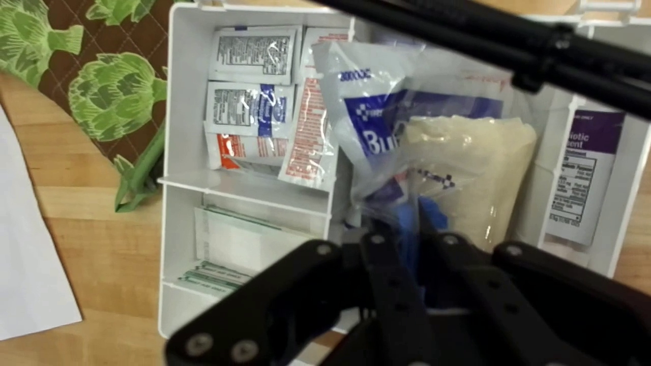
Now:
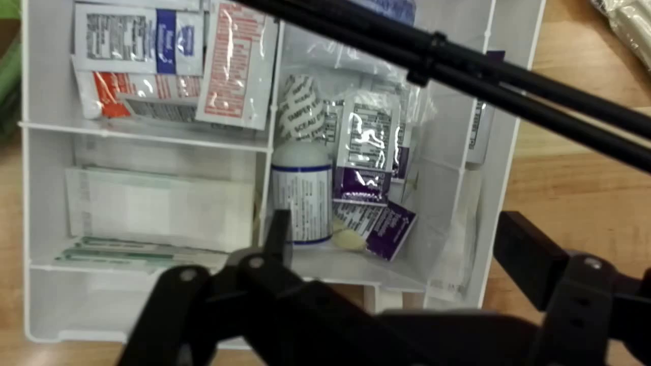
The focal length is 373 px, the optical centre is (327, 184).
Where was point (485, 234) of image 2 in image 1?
hidden
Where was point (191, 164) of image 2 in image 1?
[280, 213]
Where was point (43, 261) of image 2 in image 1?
[170, 279]
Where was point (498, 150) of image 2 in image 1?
[609, 233]
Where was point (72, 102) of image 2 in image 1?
[202, 157]
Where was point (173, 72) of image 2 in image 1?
[269, 135]
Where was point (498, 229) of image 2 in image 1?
moved
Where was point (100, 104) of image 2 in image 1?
[221, 158]
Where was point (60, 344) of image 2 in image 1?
hidden
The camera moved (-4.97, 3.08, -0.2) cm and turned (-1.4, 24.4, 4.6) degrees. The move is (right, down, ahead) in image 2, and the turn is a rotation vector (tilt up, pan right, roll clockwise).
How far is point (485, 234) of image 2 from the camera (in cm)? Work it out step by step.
In image 1: hidden, so can't triangulate
Depth by eye ≈ 21.5 cm
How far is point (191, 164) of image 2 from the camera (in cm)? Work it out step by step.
In image 1: (280, 213)
Lens distortion: small
With the camera's turn undone = (280, 213) rotated by (1.4, -24.4, -4.6) degrees = (101, 219)
Parallax in x = 101 - 191 = -90 px
Pixels from centre = 101 - 327 = -226 px
Depth = (focal length * move right - pixels from centre * move ahead) / parallax = (373 * (-4.97) - (-226) * (-0.2)) / (-90) = (-1853.81 - 45.2) / (-90) = -1899.01 / (-90) = 21.1 cm
